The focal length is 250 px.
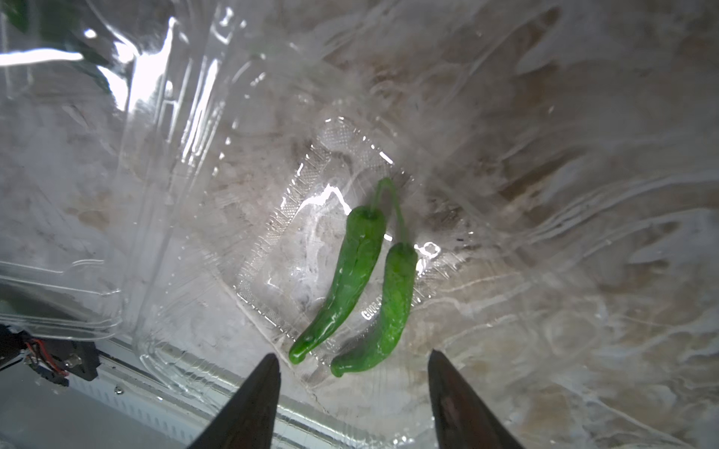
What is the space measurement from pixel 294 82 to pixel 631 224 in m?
0.161

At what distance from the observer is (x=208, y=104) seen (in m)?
0.135

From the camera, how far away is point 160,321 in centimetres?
21.3

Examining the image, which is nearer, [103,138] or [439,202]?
[439,202]

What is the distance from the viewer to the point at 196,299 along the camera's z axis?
0.630ft

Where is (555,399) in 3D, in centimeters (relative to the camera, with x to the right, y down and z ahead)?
(11.7, 9.6, 14.6)

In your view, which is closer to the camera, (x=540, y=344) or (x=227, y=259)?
(x=540, y=344)

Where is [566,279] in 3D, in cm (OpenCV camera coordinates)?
(10.2, 2.5, 12.2)

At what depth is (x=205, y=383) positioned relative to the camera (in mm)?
228

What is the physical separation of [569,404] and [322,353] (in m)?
0.151

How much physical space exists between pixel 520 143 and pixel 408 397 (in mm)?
162

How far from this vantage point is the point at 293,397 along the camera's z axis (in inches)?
8.05

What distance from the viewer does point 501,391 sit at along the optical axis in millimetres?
153

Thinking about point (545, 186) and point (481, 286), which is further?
point (481, 286)

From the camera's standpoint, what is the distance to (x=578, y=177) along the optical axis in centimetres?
10.6

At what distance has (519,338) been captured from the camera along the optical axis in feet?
0.454

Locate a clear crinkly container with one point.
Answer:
(272, 253)

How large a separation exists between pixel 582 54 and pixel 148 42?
19.8 centimetres
